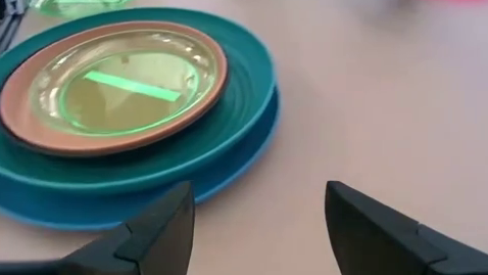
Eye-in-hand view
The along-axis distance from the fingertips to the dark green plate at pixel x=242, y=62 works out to 22 cm.
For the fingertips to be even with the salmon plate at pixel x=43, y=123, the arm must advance 14 cm.
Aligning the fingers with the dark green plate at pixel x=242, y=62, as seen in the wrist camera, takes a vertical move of 2 cm up.
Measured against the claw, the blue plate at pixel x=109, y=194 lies left.
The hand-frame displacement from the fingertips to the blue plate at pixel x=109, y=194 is 9 cm left, 4 cm down and 8 cm forward.
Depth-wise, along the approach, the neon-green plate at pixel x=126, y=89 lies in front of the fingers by 20 cm.
